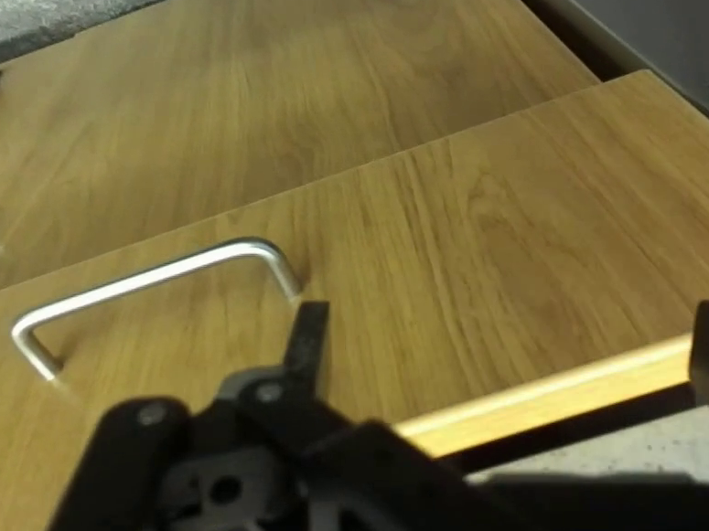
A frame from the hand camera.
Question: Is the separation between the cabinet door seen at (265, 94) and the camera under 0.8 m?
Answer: Yes

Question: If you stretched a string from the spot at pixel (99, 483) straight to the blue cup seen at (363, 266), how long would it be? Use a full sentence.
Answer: I can't tell, because I don't see any blue cup.

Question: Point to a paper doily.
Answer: I can't tell, because I don't see any paper doily.

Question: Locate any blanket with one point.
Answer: No blanket in view, so I can't say.

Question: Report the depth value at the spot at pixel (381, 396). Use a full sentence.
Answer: The estimated depth of the spot at pixel (381, 396) from the camera is 0.192 m.

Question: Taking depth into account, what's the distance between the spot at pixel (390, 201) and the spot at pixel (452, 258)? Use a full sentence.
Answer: The distance separating the spot at pixel (390, 201) and the spot at pixel (452, 258) is roughly 0.047 m.

